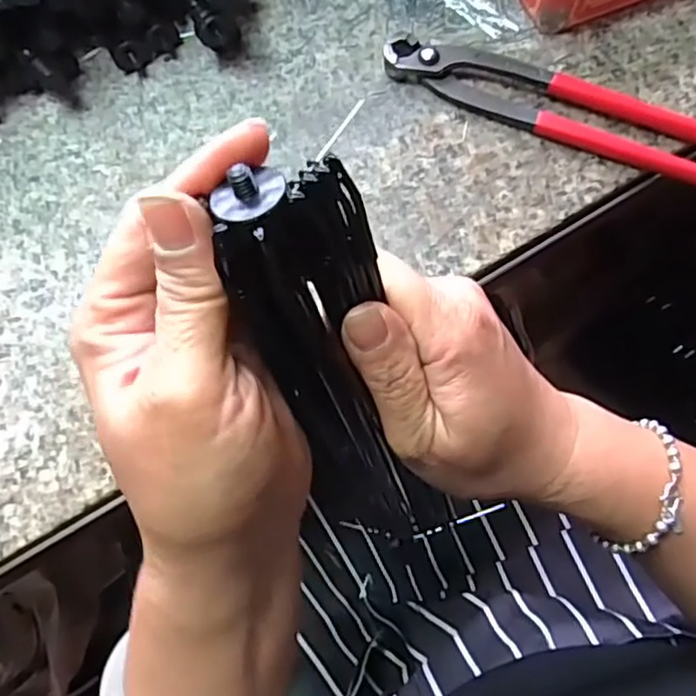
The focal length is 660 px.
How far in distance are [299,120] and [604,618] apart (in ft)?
1.114

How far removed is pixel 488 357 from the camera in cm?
21.2

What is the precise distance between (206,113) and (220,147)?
0.228m

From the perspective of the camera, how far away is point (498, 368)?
216mm

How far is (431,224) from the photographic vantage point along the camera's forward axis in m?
0.348

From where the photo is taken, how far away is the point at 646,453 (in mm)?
258

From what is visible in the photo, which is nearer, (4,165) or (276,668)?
(276,668)

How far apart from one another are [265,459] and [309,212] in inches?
2.65

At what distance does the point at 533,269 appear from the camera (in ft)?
3.406

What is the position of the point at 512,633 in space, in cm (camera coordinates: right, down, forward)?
(9.7, 16.4, 38.7)

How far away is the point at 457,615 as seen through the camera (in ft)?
1.411

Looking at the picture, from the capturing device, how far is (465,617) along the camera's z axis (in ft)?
1.391

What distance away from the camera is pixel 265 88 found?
37.2 cm

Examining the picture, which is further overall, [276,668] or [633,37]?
[633,37]

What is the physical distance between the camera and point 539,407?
23.5 cm

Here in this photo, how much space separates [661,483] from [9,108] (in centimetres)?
38.9

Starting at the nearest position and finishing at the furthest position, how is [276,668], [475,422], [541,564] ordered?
1. [475,422]
2. [276,668]
3. [541,564]

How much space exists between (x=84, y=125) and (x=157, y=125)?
41mm

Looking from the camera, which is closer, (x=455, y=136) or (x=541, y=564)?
(x=455, y=136)

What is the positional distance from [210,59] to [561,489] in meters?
0.305

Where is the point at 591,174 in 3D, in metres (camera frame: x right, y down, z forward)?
(0.134, -0.095, 0.347)

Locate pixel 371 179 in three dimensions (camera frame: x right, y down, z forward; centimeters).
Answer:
(1.4, -9.3, 35.5)

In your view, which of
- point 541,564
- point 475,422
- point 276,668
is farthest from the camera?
point 541,564
